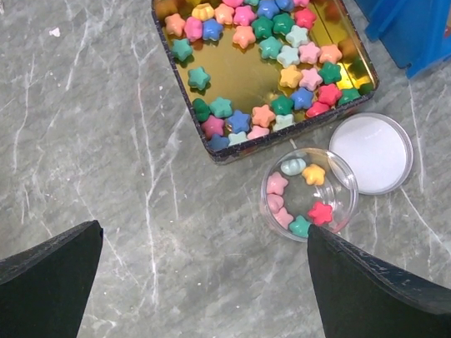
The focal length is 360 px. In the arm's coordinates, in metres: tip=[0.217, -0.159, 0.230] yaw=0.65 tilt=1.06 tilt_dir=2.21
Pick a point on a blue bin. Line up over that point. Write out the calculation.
Blue bin: pixel (406, 12)
Spot straight below the gripper: (210, 243)
Gap right in the picture ≈ 0.178 m
Gap up in the picture ≈ 0.209 m
Picture right, in the arm's axes = (cos(yaw), sin(yaw)) = (cos(0.65), sin(0.65)) = (0.796, 0.605)
Picture up, in the arm's axes = (-sin(yaw), cos(yaw)) = (-0.605, 0.796)
Move = gap right × picture right + gap up × picture up = 0.178 × (0.796, 0.605) + 0.209 × (-0.605, 0.796) = (0.015, 0.274) m
Target = tip + move = (0.217, -0.159) + (0.015, 0.274) = (0.232, 0.115) m
Distance to move = √(0.015² + 0.274²) = 0.274 m
Lined up to begin with (within 0.02 m)? 0.274 ≥ 0.02, so no
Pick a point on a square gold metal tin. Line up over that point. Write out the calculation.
Square gold metal tin: pixel (243, 74)
Spot straight below the gripper: (210, 243)
Gap right in the picture ≈ 0.034 m
Gap up in the picture ≈ 0.179 m
Picture right, in the arm's axes = (cos(yaw), sin(yaw)) = (cos(0.65), sin(0.65)) = (0.796, 0.605)
Picture up, in the arm's axes = (-sin(yaw), cos(yaw)) = (-0.605, 0.796)
Move = gap right × picture right + gap up × picture up = 0.034 × (0.796, 0.605) + 0.179 × (-0.605, 0.796) = (-0.081, 0.163) m
Target = tip + move = (0.217, -0.159) + (-0.081, 0.163) = (0.136, 0.004) m
Distance to move = √((-0.081)² + 0.163²) = 0.182 m
Lined up to begin with (within 0.02 m)? 0.182 ≥ 0.02, so no
